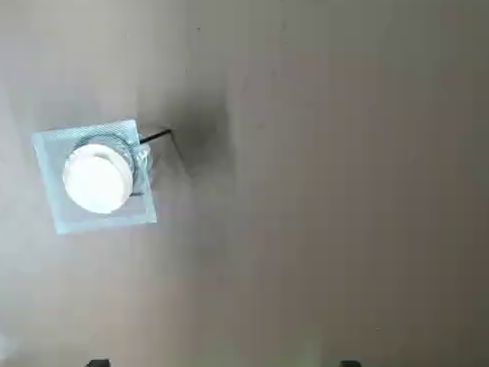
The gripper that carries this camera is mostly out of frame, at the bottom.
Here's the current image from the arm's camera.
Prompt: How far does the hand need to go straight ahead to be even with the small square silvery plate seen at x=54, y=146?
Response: Roughly 0.316 meters.

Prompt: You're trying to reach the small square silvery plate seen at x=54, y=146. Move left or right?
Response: Left.

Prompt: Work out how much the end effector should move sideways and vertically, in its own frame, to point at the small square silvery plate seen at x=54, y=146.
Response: 0.225 meters left / 0.119 meters up.

